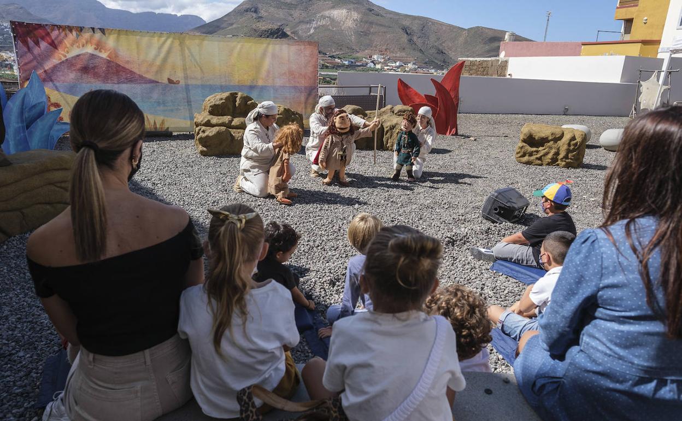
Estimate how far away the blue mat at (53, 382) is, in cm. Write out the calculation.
Opposite edges: (62, 349), (43, 409)
Real span ≈ 34.8 cm
Apparent span = sqrt((62 - 43)^2 + (409 - 349)^2) = 63 px
Focal length ≈ 420 px
Distance = focal length * real span / apparent span = 420 * 34.8 / 63 = 232.0 cm
